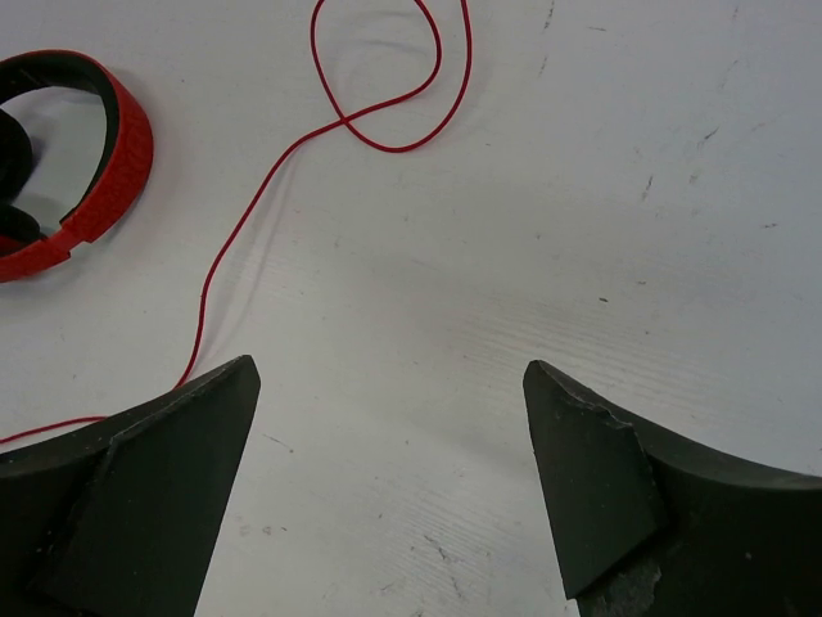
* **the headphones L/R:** left
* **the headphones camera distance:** 348 millimeters
